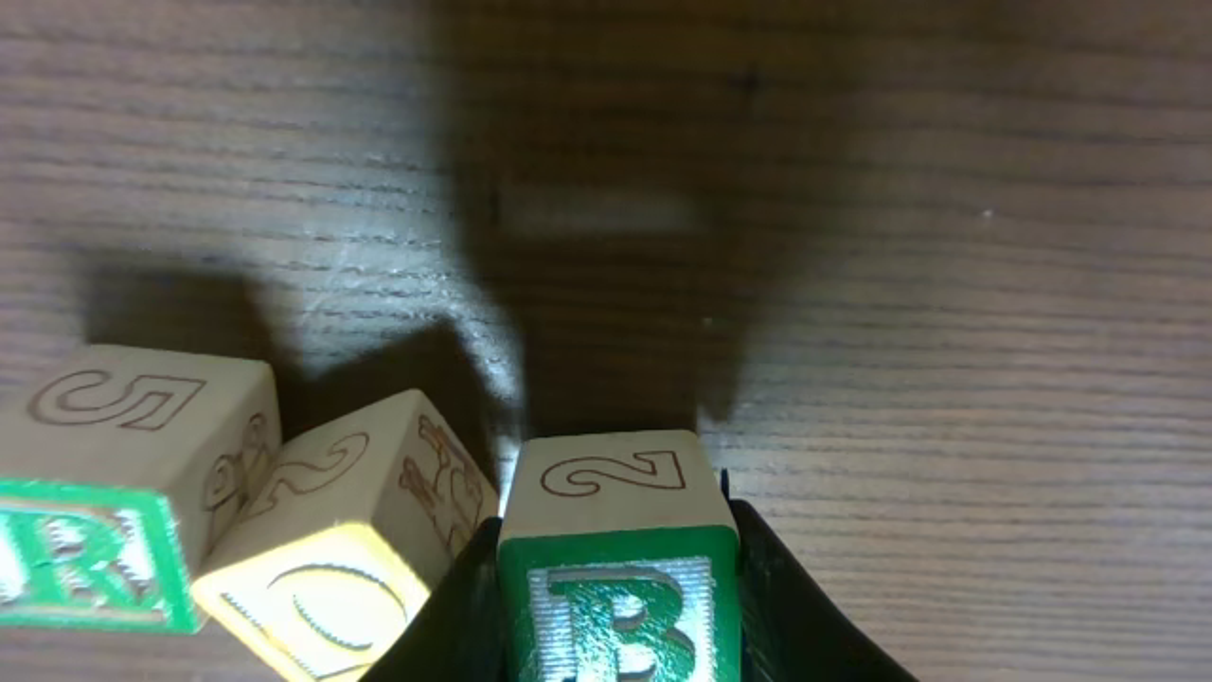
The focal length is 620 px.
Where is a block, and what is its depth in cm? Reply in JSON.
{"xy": [144, 434], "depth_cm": 8.2}
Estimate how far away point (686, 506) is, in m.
0.08
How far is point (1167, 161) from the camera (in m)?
0.09
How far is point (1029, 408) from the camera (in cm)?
10.8
